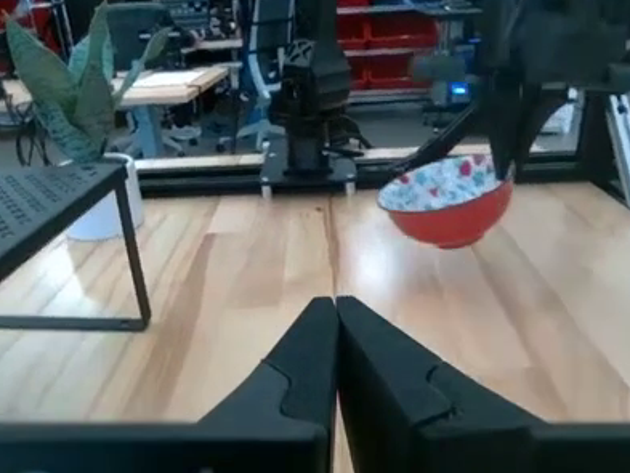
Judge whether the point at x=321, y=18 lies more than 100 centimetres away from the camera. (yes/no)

No

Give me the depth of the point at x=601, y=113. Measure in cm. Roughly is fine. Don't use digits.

Sixty-five centimetres

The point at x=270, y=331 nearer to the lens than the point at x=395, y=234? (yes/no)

Yes

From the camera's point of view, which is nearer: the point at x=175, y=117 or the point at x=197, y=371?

The point at x=197, y=371

